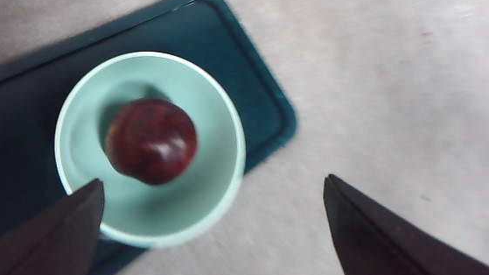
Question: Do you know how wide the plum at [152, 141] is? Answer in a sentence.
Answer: The plum at [152, 141] has a width of 6.1 centimeters.

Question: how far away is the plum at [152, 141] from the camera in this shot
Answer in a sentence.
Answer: Looking through the camera, the plum at [152, 141] is about 25.9 centimeters away.

